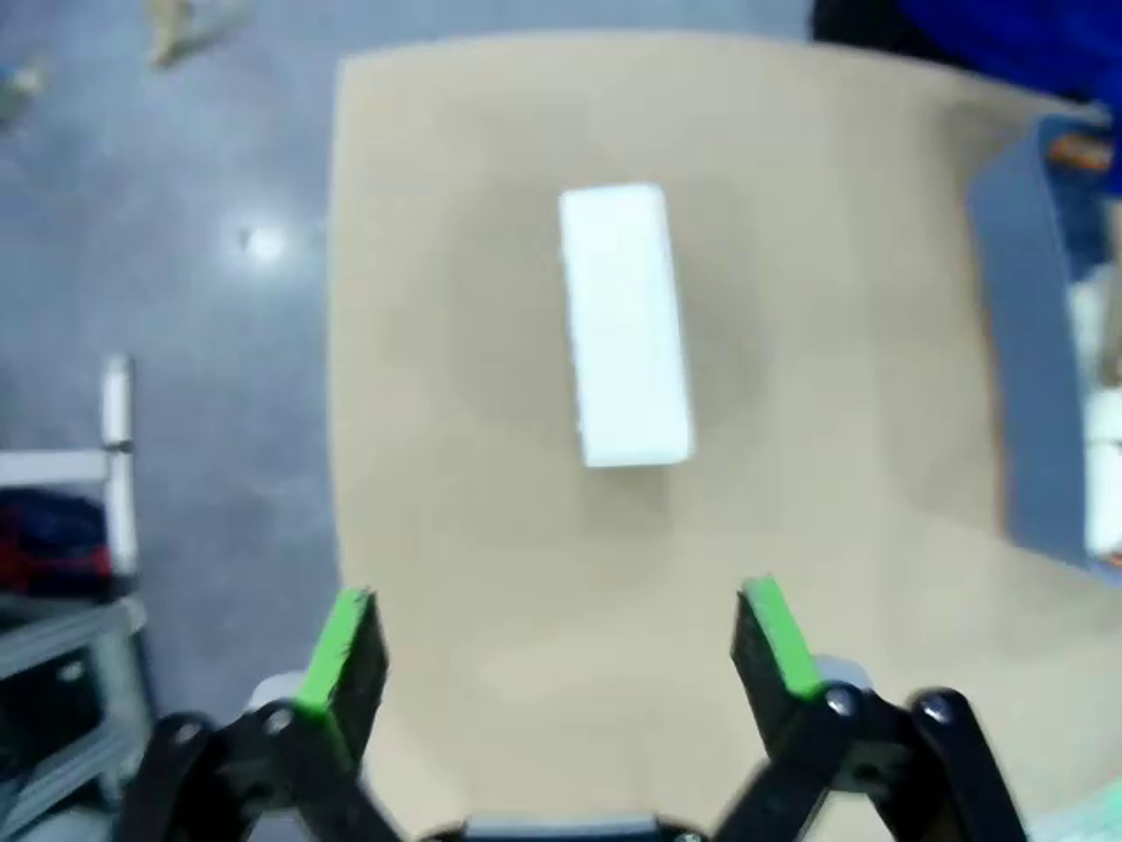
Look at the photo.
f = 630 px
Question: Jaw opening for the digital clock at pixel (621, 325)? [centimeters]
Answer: 5.2

